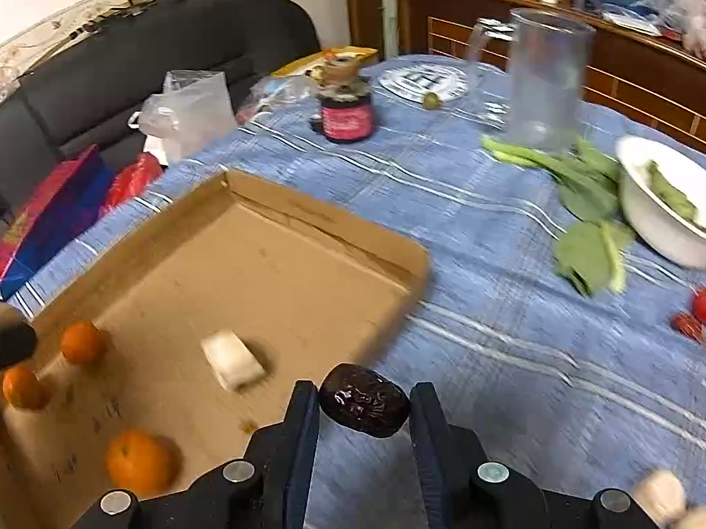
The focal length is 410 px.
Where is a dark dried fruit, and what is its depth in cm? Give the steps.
Location: (357, 396)
Edges: (351, 428), (377, 374)
Apparent span = sqrt((377 - 351)^2 + (428 - 374)^2) = 60 px
Actual span: about 1.8 cm
Depth = focal length * actual span / apparent span = 410 * 1.8 / 60 = 12.3 cm
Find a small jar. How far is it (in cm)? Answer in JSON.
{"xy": [345, 94], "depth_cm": 38.2}
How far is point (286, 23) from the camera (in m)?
1.09
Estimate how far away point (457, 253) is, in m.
0.28
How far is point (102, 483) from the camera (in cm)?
18.8
